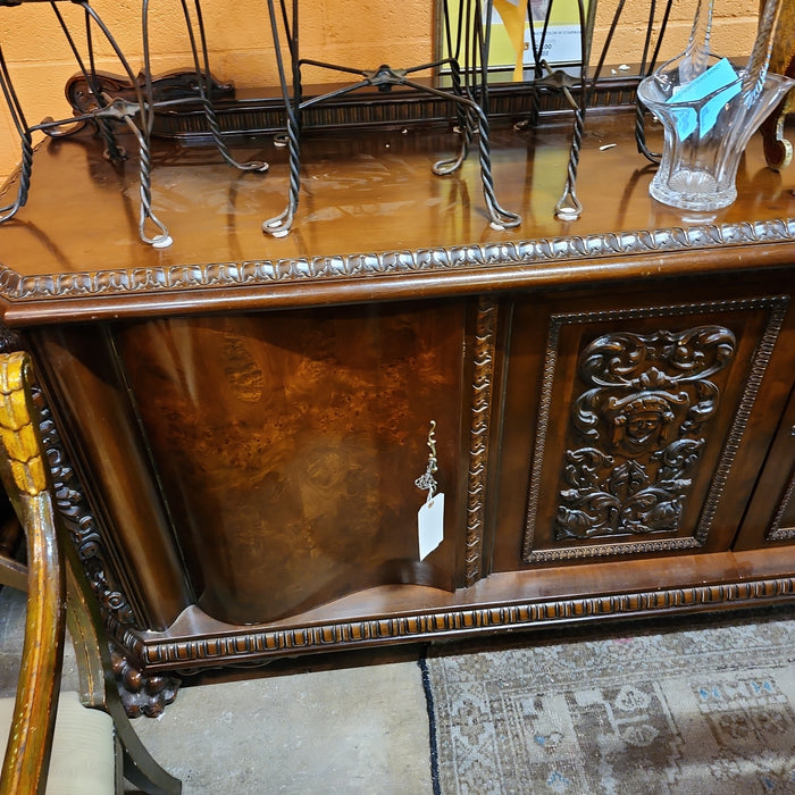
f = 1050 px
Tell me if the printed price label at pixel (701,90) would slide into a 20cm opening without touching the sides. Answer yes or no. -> Yes.
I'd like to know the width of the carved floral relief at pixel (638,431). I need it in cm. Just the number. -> 22.6
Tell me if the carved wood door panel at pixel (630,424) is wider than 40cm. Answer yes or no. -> Yes.
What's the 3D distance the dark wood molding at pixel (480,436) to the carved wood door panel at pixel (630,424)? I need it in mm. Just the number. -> 253
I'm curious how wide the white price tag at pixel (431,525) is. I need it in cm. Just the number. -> 4.5
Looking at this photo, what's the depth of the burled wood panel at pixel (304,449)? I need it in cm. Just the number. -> 169.1
